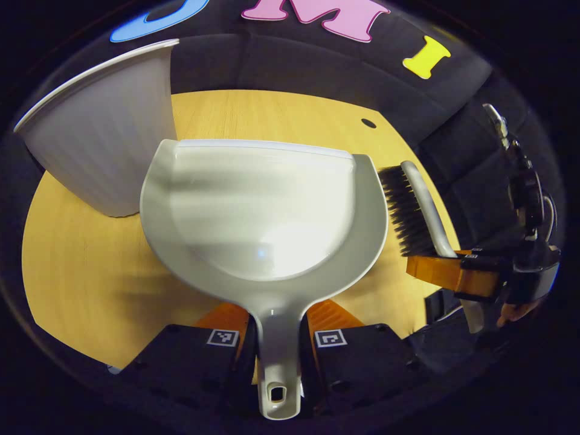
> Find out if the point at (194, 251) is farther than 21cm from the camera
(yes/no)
no
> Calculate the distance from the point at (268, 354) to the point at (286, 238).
10.4cm
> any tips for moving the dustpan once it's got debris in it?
Keep a firm grip on the handle and hold the pan level or tilted slightly back so nothing slides off the front edge.
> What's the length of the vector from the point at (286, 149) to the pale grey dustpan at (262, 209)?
6.6cm
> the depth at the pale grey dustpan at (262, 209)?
16.3cm
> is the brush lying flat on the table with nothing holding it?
No, another gripper with orange fingers is holding it.
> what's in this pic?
A gripper holds a pale dustpan over a wooden table, with a light grey bin on the left, a second gripper holding a dark-bristled brush on the right, and colorful letters on the dark wall behind.
